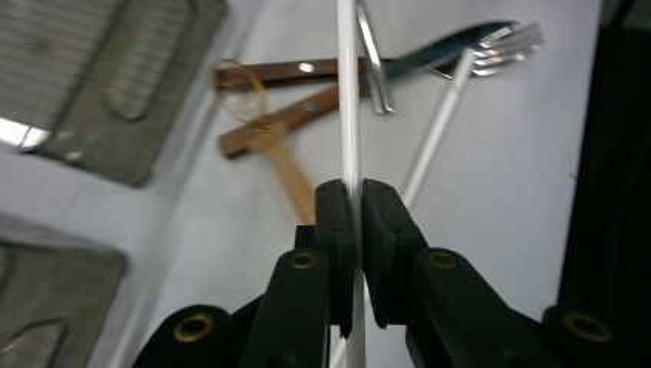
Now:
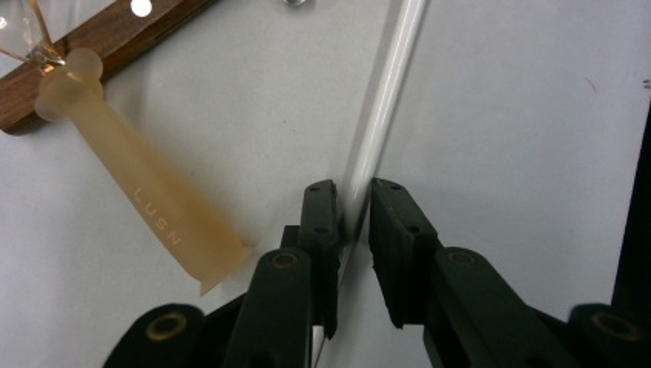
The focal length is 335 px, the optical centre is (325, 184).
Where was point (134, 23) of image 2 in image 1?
[302, 113]
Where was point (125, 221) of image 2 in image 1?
[272, 213]
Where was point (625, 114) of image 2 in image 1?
[560, 190]
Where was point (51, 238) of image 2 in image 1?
[228, 217]
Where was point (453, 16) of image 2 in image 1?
[466, 129]
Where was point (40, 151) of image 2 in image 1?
[234, 169]
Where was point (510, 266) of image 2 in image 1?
[493, 268]
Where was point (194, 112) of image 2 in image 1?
[321, 160]
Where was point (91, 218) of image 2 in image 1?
[253, 209]
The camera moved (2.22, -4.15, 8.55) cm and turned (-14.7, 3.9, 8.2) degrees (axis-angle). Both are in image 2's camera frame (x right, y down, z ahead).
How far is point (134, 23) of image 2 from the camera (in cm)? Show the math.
Same point in image 1: (302, 113)
Lens distortion: small
Without the rotation = (302, 113) rotated by (14.7, -3.9, -8.2) degrees = (258, 21)
Disparity in x = 258 - 134 = 124 px
Pixels from centre = 258 - 325 = -67 px
Depth = (focal length * move right - pixels from centre * move ahead) / disparity = (335 * 2.22 - (-67) * 8.55) / 124 = (743.7 - (-572.85)) / 124 = 1316.55 / 124 = 10.6 cm
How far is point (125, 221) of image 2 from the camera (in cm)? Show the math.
Same point in image 1: (272, 213)
Lens distortion: small
Without the rotation = (272, 213) rotated by (14.7, -3.9, -8.2) degrees = (246, 136)
Disparity in x = 246 - 125 = 121 px
Pixels from centre = 246 - 325 = -79 px
Depth = (focal length * move right - pixels from centre * move ahead) / disparity = (335 * 2.22 - (-79) * 8.55) / 121 = (743.7 - (-675.45)) / 121 = 1419.15 / 121 = 11.7 cm
